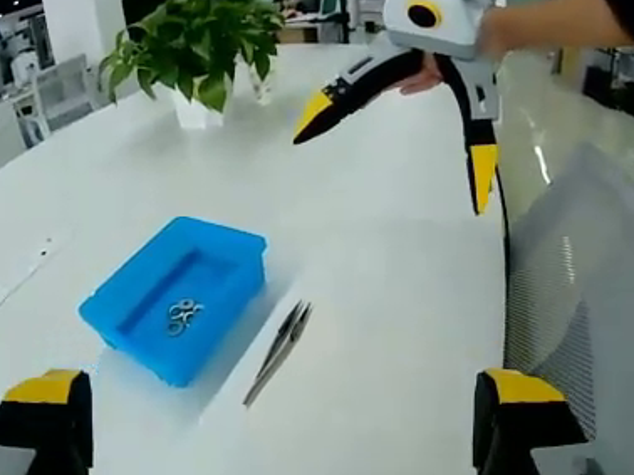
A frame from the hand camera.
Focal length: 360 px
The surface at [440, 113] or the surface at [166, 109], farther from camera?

surface at [166, 109]

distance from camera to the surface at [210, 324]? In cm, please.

29.2

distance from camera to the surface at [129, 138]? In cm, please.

74.3

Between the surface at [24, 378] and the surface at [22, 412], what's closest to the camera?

surface at [22, 412]

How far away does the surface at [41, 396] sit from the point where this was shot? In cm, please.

6.8

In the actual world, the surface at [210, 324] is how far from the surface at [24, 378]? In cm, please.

22.5

